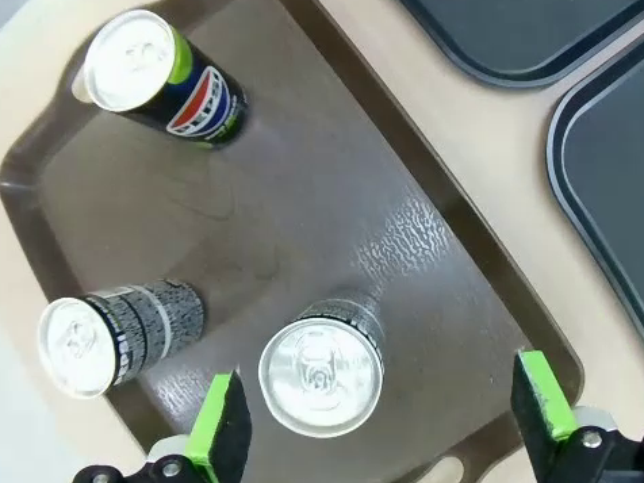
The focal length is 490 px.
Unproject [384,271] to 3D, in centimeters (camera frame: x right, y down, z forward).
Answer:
(4.0, 1.9, 30.9)

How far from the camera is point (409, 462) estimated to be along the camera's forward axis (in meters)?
0.311

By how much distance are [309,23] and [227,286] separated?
0.187m

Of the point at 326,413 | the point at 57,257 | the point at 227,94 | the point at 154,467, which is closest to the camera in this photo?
the point at 154,467

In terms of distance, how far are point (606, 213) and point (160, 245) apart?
0.308 m

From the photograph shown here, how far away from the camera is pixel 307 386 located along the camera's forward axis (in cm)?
19.7

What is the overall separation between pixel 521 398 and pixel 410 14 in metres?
0.267

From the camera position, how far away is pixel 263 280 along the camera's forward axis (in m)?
0.322

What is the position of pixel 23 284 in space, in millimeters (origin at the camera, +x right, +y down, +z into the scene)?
(-253, 36, 360)

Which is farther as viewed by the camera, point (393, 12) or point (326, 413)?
point (393, 12)

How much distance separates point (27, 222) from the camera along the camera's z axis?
1.124 feet

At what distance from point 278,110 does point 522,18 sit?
180 millimetres

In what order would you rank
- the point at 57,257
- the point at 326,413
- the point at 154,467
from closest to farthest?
the point at 154,467, the point at 326,413, the point at 57,257

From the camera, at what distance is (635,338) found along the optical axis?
0.937 ft

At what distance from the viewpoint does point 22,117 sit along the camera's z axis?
356 mm

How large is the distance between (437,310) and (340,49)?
0.182 metres

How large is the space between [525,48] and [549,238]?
0.426ft

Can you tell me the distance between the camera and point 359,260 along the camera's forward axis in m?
0.312

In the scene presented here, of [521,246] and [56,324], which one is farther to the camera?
[521,246]

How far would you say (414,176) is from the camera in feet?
0.997

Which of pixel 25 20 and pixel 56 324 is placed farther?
pixel 25 20

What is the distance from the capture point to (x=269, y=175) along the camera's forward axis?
32.0 cm

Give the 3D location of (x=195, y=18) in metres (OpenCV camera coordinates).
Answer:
(-0.095, -0.162, 0.326)
